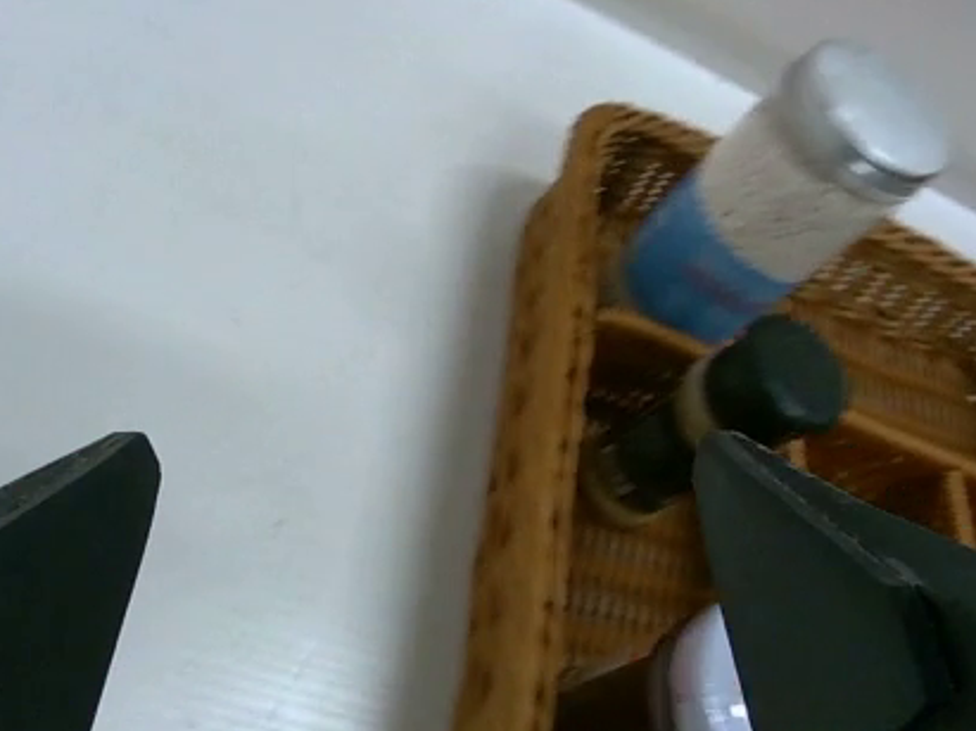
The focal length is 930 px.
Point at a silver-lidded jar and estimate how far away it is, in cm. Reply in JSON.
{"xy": [829, 150], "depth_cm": 28.9}
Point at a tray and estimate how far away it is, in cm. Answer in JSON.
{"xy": [972, 433], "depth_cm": 47.4}
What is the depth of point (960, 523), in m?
0.366
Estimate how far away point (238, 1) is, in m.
0.433
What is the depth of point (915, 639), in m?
0.078
